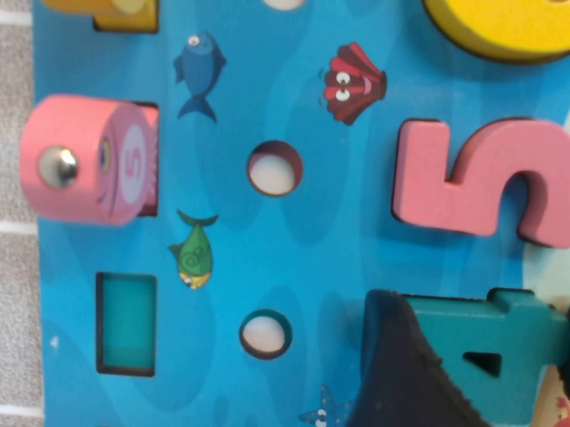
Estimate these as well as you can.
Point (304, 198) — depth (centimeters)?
The depth is 11.9 cm.
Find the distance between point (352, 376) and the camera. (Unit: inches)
About 5.0 in from the camera.
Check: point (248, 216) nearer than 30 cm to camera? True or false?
True.
